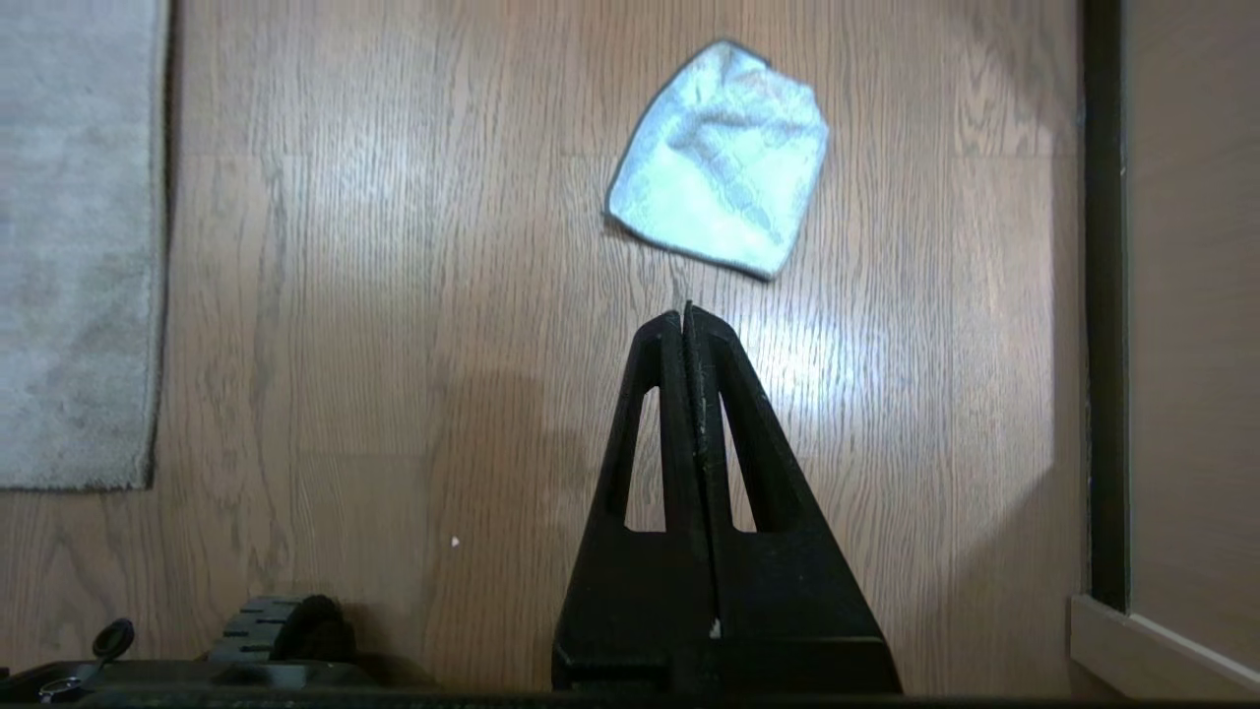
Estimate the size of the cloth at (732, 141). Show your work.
Physical span ≈ 20.0 cm
Edges: (686, 254), (766, 62)
Apparent span = √((766 - 686)² + (254 - 62)²) = 208 px
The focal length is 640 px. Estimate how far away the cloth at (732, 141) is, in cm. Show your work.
Depth = focal length · physical span / apparent span = 640 · 20.0 / 208 = 61.5 cm
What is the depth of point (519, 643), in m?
0.60
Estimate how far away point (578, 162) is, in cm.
62.5
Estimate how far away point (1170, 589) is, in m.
0.48
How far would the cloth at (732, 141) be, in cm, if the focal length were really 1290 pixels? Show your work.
Depth = focal length · physical span / apparent span = 1290 · 20.0 / 208 = 124.0 cm
